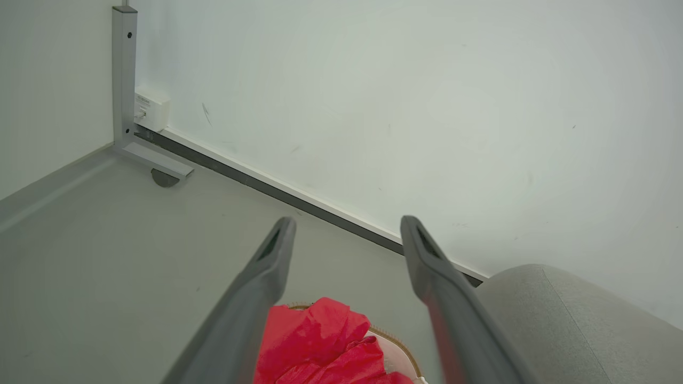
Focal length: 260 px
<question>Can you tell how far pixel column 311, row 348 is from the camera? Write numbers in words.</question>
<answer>Four hundred thirty-three millimetres.</answer>
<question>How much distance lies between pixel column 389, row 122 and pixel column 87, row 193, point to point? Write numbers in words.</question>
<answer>Seven hundred fifty-six millimetres.</answer>
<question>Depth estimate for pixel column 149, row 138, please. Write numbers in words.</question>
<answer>Seven hundred sixty-three millimetres.</answer>
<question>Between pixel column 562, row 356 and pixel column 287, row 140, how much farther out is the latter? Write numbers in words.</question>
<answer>Two hundred ninety-four millimetres.</answer>
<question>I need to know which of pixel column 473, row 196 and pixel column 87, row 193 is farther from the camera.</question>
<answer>Pixel column 473, row 196.</answer>
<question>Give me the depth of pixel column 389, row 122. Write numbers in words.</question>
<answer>Six hundred eighty-eight millimetres.</answer>
